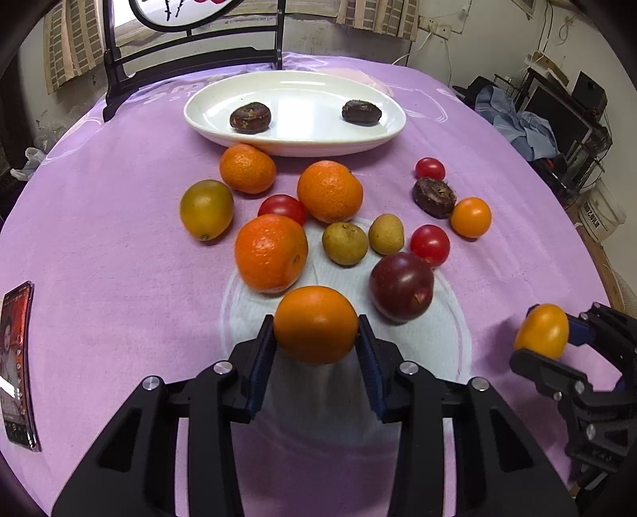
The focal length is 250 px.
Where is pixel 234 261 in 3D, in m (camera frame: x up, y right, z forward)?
(0.000, -0.052, 0.151)

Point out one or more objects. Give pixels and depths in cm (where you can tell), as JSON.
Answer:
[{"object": "smooth orange fruit", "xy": [316, 324], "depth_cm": 9.6}, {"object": "white oval plate", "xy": [294, 144], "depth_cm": 16.6}, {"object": "phone", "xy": [17, 365]}, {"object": "water chestnut", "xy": [433, 197]}, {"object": "dark plum", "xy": [401, 286], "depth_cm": 11.8}]

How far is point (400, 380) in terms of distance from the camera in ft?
0.238

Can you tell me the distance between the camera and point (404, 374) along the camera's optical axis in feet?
0.237

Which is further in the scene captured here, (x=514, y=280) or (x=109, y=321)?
(x=514, y=280)

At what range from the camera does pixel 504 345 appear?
134mm

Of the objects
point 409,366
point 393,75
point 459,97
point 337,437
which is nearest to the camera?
point 409,366

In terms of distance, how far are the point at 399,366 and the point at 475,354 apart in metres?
0.099

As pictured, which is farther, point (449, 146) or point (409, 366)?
point (449, 146)

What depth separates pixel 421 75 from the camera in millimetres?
455

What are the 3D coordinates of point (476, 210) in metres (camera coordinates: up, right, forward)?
(0.042, 0.132, 0.166)

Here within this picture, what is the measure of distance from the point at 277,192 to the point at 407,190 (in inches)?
4.64

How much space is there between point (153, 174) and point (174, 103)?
0.187m

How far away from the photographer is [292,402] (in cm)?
11.0

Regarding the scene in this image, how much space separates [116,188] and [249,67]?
1.234 feet

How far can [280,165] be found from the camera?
0.204 m

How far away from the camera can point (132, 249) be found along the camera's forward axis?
144mm

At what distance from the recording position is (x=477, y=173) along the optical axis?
0.805ft
